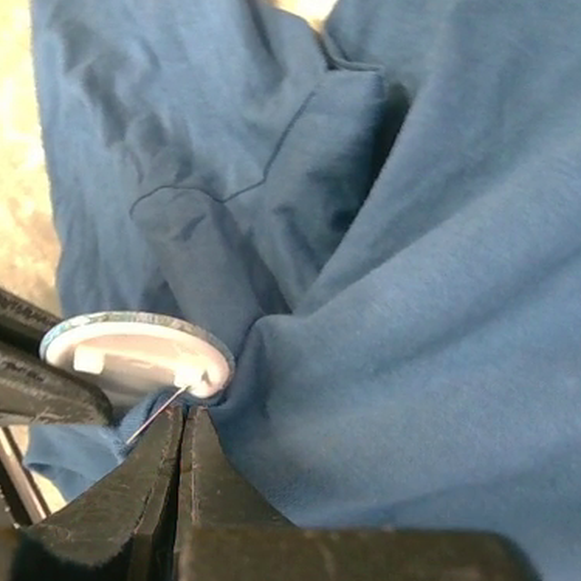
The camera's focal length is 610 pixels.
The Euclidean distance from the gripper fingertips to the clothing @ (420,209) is 9.0 centimetres.
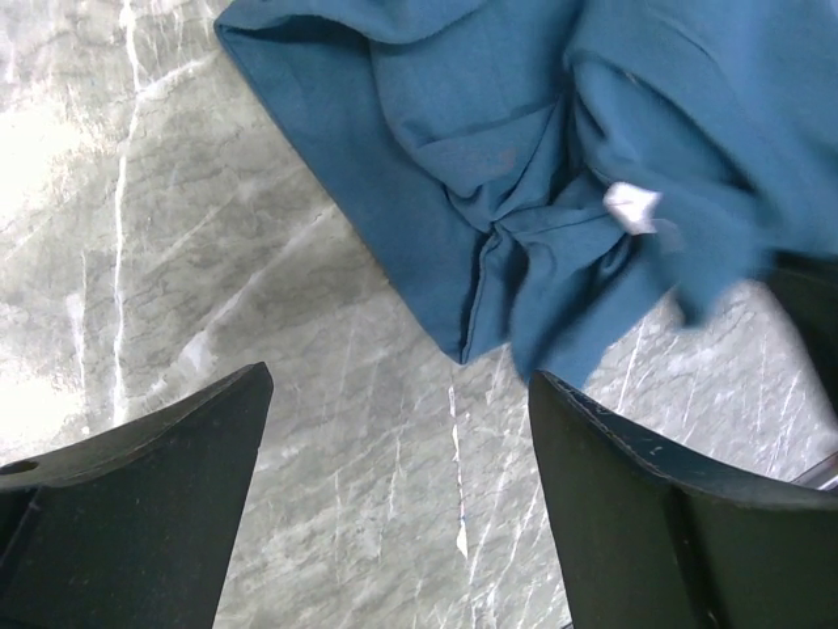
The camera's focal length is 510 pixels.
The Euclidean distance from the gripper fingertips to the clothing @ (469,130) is 11.2 centimetres.
